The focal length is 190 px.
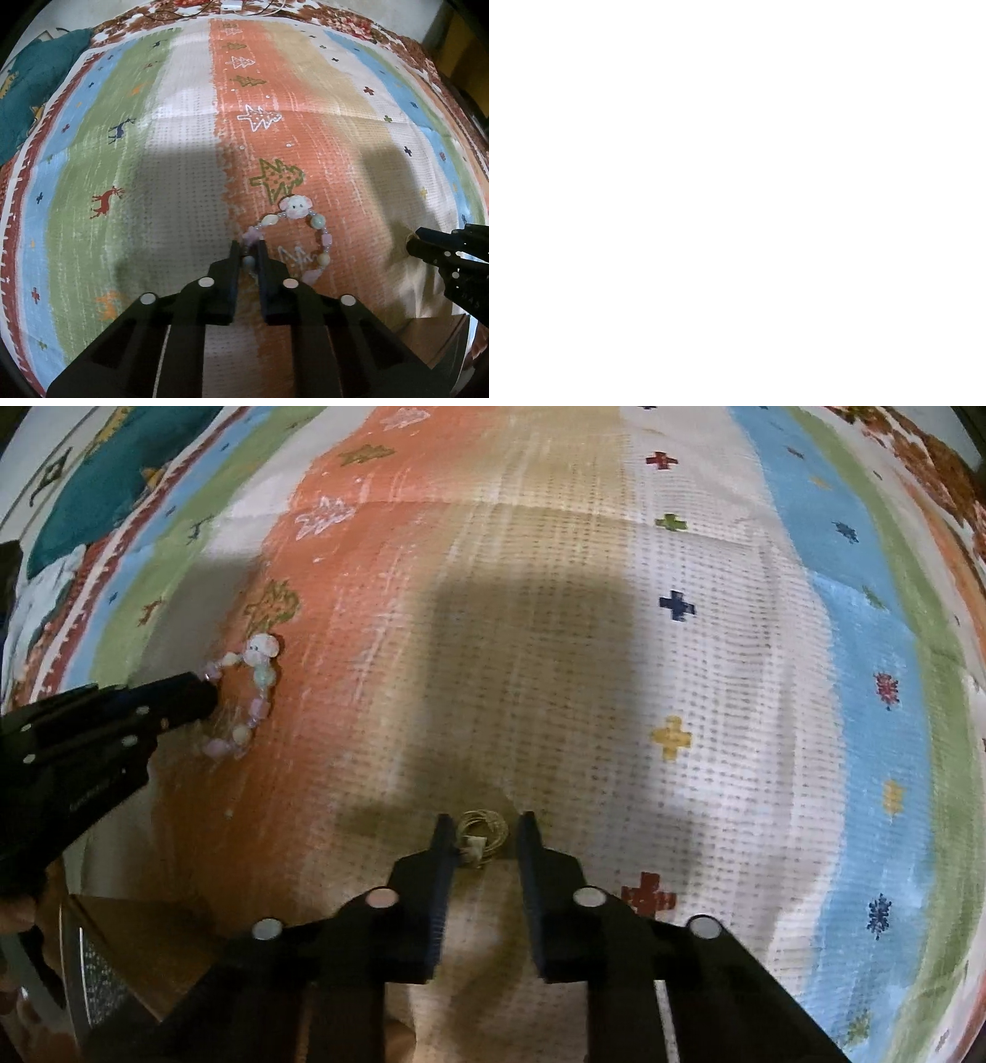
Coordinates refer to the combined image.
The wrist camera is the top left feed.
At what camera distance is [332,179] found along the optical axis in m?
0.14

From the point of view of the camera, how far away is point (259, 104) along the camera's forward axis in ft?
0.57

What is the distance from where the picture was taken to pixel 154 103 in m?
0.17

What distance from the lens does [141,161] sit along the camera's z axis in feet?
0.45

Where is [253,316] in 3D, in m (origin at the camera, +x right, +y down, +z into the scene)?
(0.004, 0.071, 0.102)

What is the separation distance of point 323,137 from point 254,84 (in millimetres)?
102

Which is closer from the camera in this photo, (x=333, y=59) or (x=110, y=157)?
(x=110, y=157)

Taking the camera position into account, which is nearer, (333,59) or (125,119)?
(125,119)

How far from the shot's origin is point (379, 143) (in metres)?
0.17

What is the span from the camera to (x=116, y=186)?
128mm

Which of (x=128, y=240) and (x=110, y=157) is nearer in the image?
(x=128, y=240)

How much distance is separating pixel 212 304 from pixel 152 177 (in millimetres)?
108

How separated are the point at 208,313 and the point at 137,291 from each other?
0.07 metres

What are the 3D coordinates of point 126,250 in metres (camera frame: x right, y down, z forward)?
(-0.086, 0.035, 0.110)

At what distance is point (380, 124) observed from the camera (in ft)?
0.60

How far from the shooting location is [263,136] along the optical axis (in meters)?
0.16

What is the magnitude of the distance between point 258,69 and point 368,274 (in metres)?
0.26
